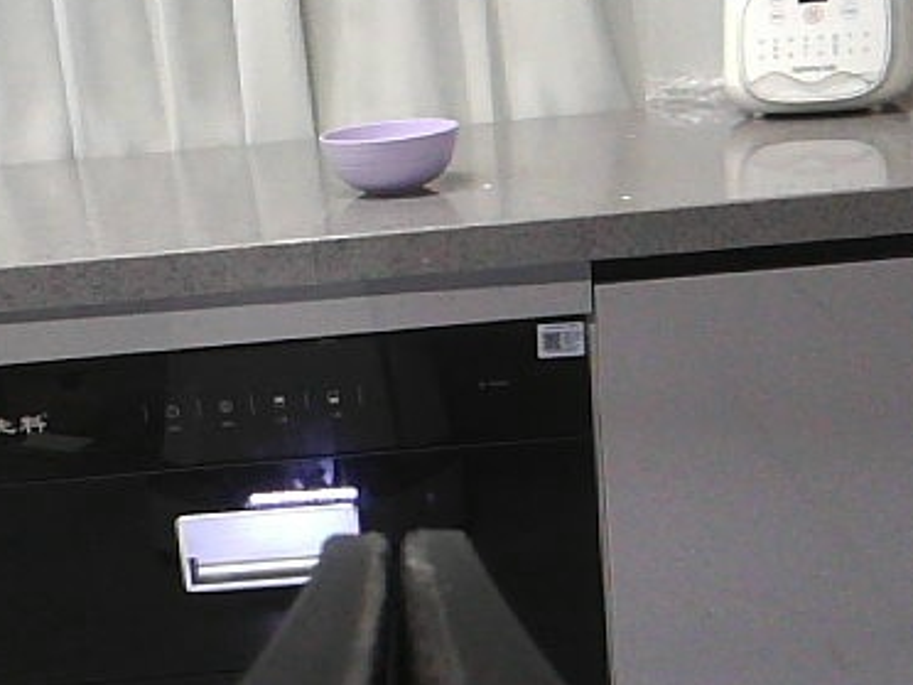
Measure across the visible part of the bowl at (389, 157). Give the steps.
Actual span ≈ 11.0 cm
Endpoints: (331, 162), (451, 152)
Apparent span = √((451 - 331)² + (162 - 152)²) = 120 px
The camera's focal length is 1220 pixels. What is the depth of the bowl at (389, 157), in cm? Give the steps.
Depth = focal length × actual span / apparent span = 1220 × 11.0 / 120 = 111.8 cm
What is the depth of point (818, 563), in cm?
107.2
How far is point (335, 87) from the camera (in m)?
1.60
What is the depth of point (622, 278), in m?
1.00
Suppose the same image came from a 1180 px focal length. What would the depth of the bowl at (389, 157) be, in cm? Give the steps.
Depth = focal length × actual span / apparent span = 1180 × 11.0 / 120 = 108.2 cm
